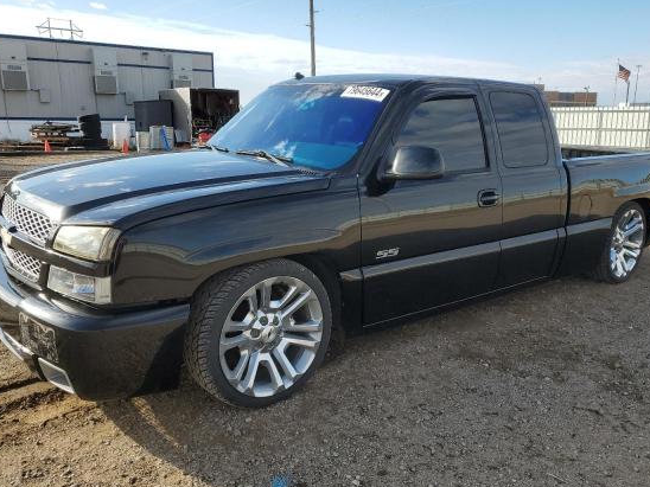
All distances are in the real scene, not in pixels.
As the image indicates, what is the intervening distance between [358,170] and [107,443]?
76.8 inches

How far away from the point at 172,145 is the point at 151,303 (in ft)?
76.1

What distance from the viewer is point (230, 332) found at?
9.95 ft

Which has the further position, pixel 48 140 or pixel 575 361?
pixel 48 140

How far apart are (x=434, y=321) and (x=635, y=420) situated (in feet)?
5.49

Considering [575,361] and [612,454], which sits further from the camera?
[575,361]

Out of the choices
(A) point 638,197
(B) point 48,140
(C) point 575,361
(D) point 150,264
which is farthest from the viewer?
(B) point 48,140

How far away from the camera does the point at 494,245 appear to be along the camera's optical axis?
163 inches

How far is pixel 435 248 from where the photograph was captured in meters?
3.79

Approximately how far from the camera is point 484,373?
3.69 meters

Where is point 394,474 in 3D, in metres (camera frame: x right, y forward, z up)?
(0.32, 2.66, -1.06)

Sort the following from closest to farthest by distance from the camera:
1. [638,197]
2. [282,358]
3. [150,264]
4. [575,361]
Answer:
[150,264] < [282,358] < [575,361] < [638,197]

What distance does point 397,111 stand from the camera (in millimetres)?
3638

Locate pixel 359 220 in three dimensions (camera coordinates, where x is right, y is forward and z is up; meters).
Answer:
(0.20, 3.38, 0.13)

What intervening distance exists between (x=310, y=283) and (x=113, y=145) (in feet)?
88.1

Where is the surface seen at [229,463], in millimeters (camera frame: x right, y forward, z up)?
(-442, 2727, -1022)

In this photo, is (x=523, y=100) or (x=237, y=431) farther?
(x=523, y=100)

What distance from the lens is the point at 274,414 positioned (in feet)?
10.3

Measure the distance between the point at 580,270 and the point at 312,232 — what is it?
3.07m

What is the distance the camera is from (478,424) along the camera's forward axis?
3.10m

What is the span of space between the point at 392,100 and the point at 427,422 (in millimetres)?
1930

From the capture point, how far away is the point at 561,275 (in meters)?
4.93

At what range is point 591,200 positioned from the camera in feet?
16.2
